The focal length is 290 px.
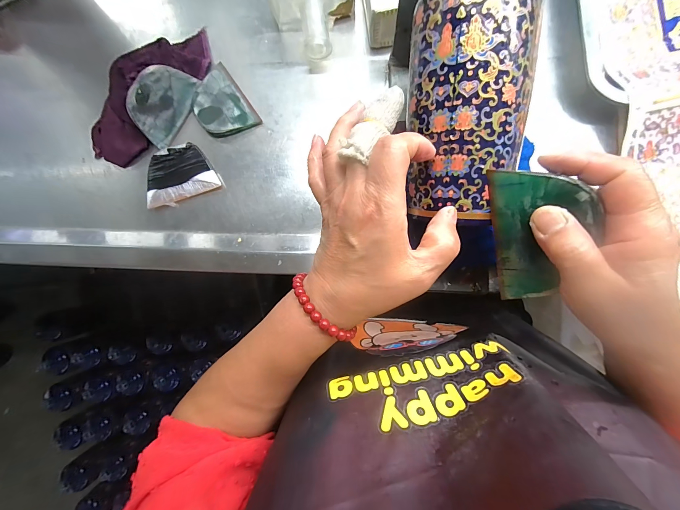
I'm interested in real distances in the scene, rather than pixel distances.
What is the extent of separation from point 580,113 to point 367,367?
1.143 ft

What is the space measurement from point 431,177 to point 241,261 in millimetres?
211

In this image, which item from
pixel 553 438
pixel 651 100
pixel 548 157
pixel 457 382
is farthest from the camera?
pixel 651 100

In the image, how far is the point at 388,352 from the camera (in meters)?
0.250

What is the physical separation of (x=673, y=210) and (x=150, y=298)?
3.398 feet

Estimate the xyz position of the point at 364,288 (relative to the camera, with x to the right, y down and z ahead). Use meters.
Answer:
(0.015, 0.021, 0.187)

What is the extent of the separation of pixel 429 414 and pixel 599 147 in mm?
334

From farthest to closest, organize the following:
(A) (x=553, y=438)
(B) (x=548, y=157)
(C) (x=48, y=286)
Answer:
(C) (x=48, y=286) > (B) (x=548, y=157) > (A) (x=553, y=438)

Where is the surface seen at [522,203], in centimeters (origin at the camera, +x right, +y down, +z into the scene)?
(11.8, -3.4, 18.9)

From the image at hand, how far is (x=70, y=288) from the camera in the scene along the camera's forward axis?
1.115m

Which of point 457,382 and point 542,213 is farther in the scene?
point 457,382

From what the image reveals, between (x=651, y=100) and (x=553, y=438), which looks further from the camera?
(x=651, y=100)

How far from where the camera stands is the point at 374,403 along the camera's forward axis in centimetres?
19.8

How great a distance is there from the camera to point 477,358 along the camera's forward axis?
21.1 cm

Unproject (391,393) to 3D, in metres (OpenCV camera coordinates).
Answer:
(0.036, 0.096, 0.203)

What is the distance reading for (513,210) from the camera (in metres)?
0.195

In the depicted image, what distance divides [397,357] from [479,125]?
17.7 centimetres

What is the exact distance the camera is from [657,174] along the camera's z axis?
0.945 feet

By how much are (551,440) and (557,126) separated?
1.175 ft

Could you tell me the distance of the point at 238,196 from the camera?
32.8cm

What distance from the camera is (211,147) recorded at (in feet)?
1.086

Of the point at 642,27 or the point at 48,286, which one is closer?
the point at 642,27

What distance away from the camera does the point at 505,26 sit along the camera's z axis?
17.3 cm
